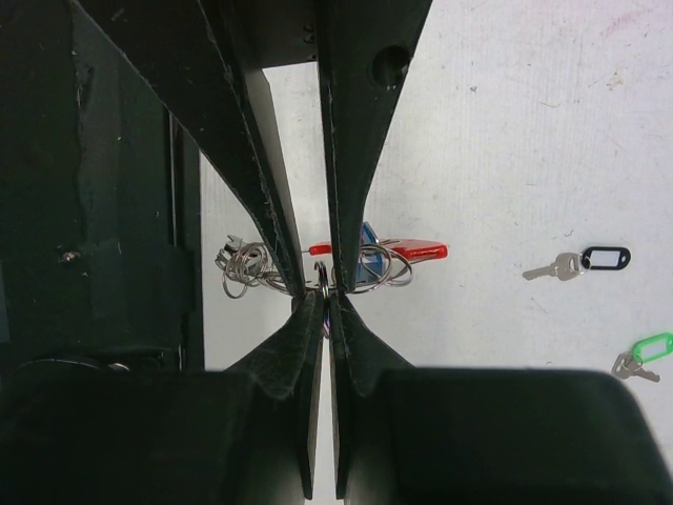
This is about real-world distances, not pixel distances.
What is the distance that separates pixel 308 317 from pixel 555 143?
0.330 metres

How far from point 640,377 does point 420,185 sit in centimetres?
29.2

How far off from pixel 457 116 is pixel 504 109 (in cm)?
4.1

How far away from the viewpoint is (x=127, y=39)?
0.242ft

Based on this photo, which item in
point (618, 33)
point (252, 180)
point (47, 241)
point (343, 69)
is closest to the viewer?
point (343, 69)

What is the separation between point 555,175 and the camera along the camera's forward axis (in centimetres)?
35.9

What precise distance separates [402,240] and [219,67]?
28.2 centimetres

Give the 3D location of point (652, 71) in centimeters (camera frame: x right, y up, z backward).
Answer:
(27.5, 15.6, -35.5)

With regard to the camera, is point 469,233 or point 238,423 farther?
point 469,233

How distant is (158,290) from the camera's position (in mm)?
337

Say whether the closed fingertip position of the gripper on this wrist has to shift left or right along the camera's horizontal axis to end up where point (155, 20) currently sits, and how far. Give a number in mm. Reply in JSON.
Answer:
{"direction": "left", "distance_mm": 29}

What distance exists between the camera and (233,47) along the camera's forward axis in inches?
3.20

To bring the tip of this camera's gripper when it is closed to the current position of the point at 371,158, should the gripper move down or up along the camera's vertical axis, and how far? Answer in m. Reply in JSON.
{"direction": "up", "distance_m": 0.042}

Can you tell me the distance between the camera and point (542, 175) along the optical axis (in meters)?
0.358

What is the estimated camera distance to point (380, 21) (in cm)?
7.6

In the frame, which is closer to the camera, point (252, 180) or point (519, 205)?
point (252, 180)

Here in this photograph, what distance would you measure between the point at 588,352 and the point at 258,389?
1.426ft

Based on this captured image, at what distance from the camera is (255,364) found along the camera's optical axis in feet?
0.271

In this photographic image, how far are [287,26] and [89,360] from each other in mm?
327

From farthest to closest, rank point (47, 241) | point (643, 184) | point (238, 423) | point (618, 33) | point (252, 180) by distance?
point (643, 184) → point (618, 33) → point (47, 241) → point (252, 180) → point (238, 423)

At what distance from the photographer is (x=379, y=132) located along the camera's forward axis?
0.098 metres

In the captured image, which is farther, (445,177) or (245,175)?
(445,177)

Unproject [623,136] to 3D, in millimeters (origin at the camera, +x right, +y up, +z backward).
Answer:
(254, 101, -360)

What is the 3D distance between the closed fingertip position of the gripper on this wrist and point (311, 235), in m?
0.197

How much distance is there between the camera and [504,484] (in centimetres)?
2.8

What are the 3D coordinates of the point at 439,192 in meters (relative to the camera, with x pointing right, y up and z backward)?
(0.088, 0.050, -0.350)

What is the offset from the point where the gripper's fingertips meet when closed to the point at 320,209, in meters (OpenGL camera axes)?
(-0.009, 0.052, -0.191)
